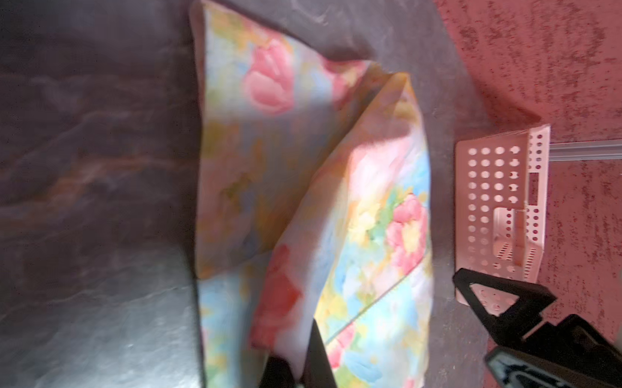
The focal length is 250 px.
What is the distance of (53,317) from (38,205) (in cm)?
3.6

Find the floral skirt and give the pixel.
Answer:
(289,161)

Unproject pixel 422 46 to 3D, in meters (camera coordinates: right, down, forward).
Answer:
(0.122, -0.154, 0.285)

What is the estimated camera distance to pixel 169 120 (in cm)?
10.4

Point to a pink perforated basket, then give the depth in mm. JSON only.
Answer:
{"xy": [499, 200], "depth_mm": 351}

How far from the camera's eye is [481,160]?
1.177ft

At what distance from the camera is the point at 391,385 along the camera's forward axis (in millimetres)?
168

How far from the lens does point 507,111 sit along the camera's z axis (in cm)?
55.4

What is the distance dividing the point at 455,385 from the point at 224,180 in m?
0.541

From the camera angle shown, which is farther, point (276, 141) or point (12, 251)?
point (276, 141)

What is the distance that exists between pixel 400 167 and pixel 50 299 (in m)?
0.168

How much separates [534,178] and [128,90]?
0.729 metres

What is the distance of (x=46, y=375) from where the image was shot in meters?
0.081

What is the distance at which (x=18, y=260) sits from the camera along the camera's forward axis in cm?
7.5

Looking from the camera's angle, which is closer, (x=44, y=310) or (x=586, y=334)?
(x=44, y=310)

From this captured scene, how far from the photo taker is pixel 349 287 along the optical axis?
14.8cm

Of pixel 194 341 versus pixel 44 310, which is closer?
pixel 44 310

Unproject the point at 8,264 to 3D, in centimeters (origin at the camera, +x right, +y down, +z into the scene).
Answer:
(-9.4, 2.0, 7.3)

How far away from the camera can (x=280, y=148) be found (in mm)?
133
